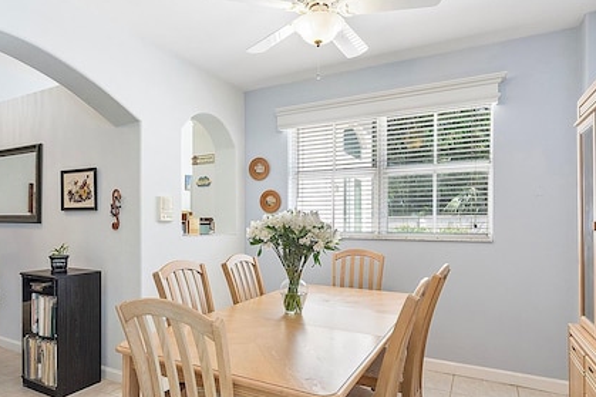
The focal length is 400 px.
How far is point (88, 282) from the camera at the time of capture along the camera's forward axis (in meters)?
3.00

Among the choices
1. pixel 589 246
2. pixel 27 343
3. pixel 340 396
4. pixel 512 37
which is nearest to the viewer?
pixel 340 396

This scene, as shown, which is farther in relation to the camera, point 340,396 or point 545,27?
point 545,27

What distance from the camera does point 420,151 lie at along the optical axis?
3.66 m

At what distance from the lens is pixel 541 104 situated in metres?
3.30

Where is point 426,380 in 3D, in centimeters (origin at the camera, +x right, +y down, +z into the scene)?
(101, 146, 325)

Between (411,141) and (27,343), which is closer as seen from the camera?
(27,343)

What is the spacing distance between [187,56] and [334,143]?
1.57m

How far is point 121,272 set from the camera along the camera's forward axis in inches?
121

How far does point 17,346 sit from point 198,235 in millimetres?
2106

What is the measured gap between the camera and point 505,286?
3299mm

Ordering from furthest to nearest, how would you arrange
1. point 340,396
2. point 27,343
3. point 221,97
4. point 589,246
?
point 221,97, point 27,343, point 589,246, point 340,396

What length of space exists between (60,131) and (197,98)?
127 cm

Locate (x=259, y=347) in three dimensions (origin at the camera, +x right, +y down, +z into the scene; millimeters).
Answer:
(-167, 634, 1660)

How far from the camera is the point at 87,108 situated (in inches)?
132

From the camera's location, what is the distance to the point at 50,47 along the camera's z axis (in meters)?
2.45

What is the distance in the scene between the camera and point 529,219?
3270mm

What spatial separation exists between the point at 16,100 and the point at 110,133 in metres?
1.49

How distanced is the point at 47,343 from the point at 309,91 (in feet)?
10.4

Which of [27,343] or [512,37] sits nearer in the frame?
[27,343]

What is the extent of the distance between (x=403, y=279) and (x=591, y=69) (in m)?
1.98

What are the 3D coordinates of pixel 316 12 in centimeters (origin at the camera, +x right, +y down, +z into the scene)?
(8, -95, 216)

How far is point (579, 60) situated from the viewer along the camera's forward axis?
3225 mm
